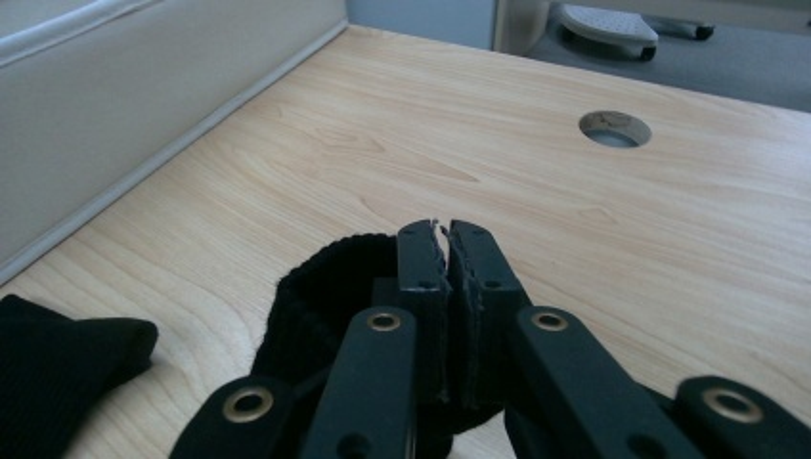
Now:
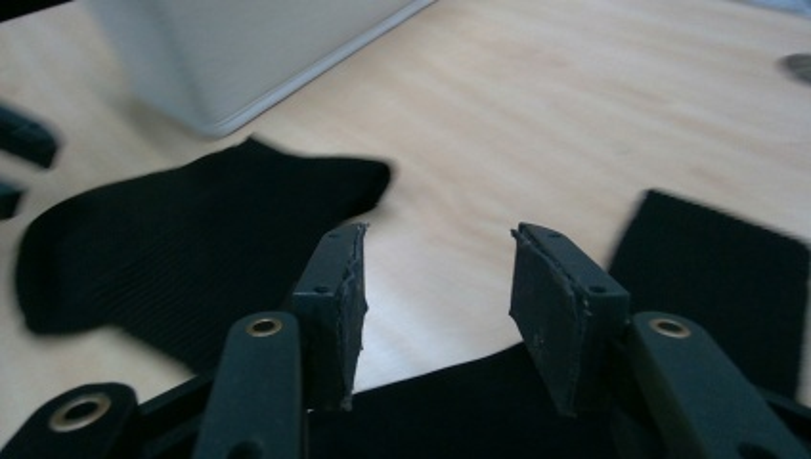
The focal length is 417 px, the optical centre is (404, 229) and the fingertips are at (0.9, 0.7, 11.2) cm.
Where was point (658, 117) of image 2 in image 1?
[466, 199]
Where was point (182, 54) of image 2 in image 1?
out of view
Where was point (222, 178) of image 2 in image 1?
out of view
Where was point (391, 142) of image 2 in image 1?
[185, 274]
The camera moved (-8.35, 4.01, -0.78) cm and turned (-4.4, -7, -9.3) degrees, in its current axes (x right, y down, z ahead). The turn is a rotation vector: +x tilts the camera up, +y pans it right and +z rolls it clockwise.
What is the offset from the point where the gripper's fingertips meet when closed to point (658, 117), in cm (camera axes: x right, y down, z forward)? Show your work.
Same point in image 1: (466, 199)
Lens distortion: small
With the camera's turn undone = (466, 199) rotated by (4.4, 7, 9.3) degrees = (527, 180)
Disparity in x = 527 − 658 = -131 px
Pixels from centre = 527 − 404 = 123 px
Depth = (focal length × move right − pixels from centre × move ahead) / disparity = (417 × (-8.35) − 123 × (-0.78)) / (-131) = (-3481.95 − (-95.94)) / (-131) = -3386.01 / (-131) = 25.8 cm
Right of the camera ≈ 15.9 cm
Down from the camera ≈ -7.0 cm
From the fingertips = (right, down, depth) − fingertips = (15.9, -7.0, 25.8) − (0.9, 0.7, 11.2) = (15.0, -7.7, 14.6) cm
Between the fingers? no
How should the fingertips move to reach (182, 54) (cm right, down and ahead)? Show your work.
Same point in image 1: out of view, so can't triangulate
Depth ≈ 21.3 cm
Right of the camera ≈ -11.5 cm
Down from the camera ≈ -9.0 cm
From the fingertips = (right, down, depth) − fingertips = (-11.5, -9.0, 21.3) − (0.9, 0.7, 11.2) = (-12.4, -9.7, 10.1) cm
Between the fingers? no
